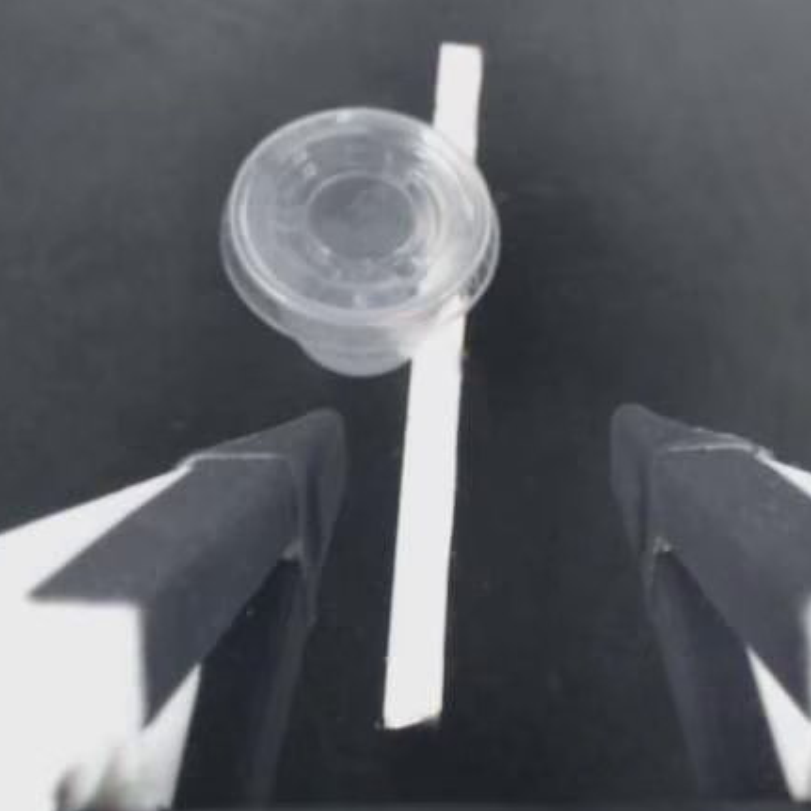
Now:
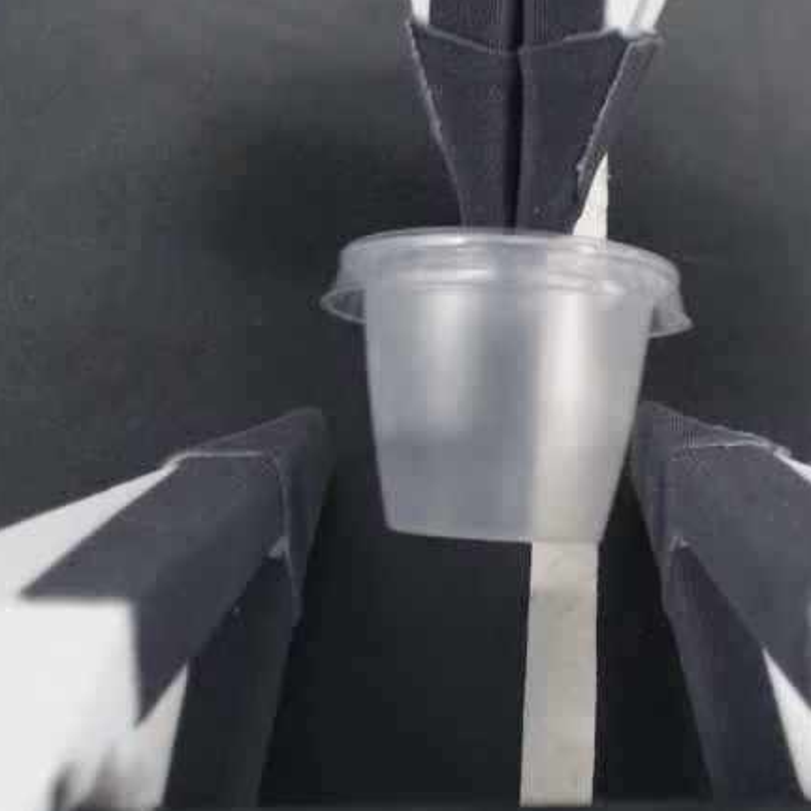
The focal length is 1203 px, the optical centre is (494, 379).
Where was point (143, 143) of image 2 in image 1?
[125, 100]
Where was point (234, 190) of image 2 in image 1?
[195, 136]
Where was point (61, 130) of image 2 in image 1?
[59, 88]
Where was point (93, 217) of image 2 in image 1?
[85, 153]
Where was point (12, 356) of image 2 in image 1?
[22, 253]
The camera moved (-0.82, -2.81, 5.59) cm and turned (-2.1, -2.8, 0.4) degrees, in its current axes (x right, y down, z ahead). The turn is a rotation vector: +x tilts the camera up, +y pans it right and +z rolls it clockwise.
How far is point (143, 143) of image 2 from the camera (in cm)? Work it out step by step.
Same point in image 1: (125, 100)
Lens distortion: small
With the camera's turn undone = (125, 100) rotated by (2.1, 2.8, -0.4) degrees = (183, 60)
Disparity in y = 60 − 143 = -83 px
Pixels from centre = 60 − 379 = -319 px
Depth = (focal length × move down − pixels from centre × move ahead) ÷ disparity = (1203 × (-2.81) − (-319) × 5.59) ÷ (-83) = (-3380.43 − (-1783.21)) ÷ (-83) = -1597.22 ÷ (-83) = 19.2 cm
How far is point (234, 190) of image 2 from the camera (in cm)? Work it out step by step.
Same point in image 1: (195, 136)
Lens distortion: small
With the camera's turn undone = (195, 136) rotated by (2.1, 2.8, -0.4) degrees = (253, 95)
Disparity in y = 95 − 190 = -95 px
Pixels from centre = 95 − 379 = -284 px
Depth = (focal length × move down − pixels from centre × move ahead) ÷ disparity = (1203 × (-2.81) − (-284) × 5.59) ÷ (-95) = (-3380.43 − (-1587.56)) ÷ (-95) = -1792.87 ÷ (-95) = 18.9 cm
